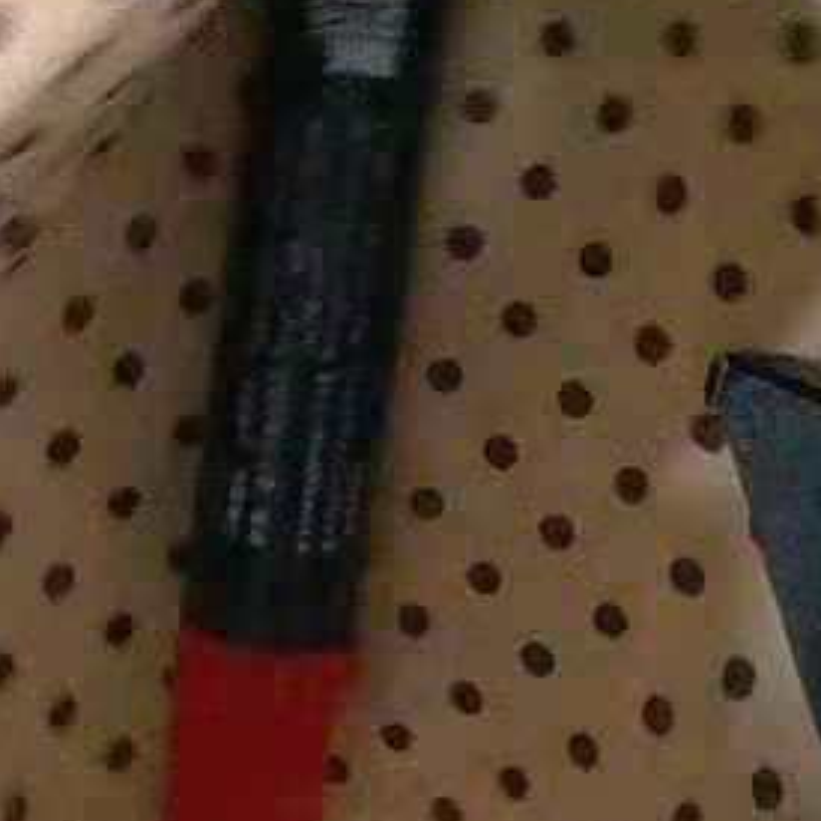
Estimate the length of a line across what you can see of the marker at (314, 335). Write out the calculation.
Physical size ~ 1.9 cm
Edge pixels: (222, 321), (393, 347)
Size in pixels = sqrt((393 - 222)**2 + (347 - 321)**2) = 173 px
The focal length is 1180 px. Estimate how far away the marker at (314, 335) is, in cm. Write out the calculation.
Distance = focal length * physical size / size in pixels = 1180 * 1.9 / 173 = 13.0 cm
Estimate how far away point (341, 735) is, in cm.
14.1
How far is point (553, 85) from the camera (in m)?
0.130
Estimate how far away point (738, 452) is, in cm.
9.7
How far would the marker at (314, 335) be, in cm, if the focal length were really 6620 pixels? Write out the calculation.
Distance = focal length * physical size / size in pixels = 6620 * 1.9 / 173 = 72.7 cm
